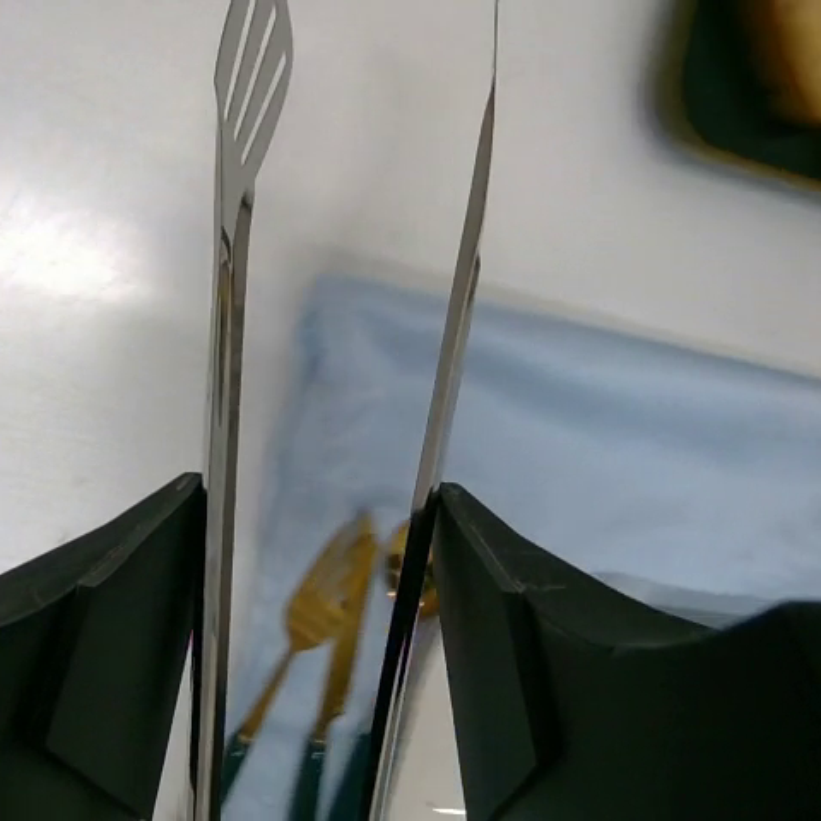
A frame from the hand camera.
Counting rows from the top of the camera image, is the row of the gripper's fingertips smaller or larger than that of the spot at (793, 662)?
smaller
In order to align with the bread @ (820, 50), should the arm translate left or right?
right
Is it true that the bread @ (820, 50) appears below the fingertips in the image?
no
